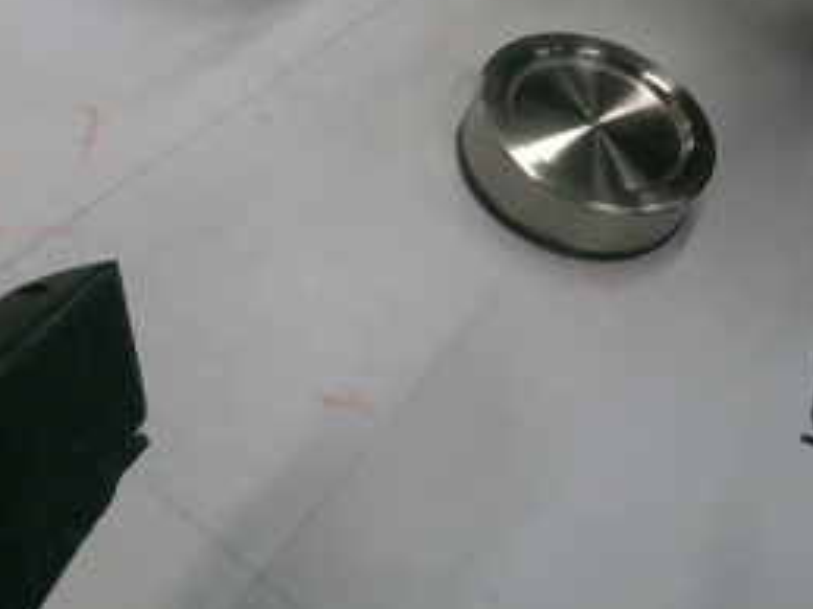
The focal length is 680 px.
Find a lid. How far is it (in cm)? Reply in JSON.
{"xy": [588, 139], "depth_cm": 19.1}
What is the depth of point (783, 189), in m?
0.23
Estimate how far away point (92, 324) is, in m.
0.07
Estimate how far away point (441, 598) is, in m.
0.14
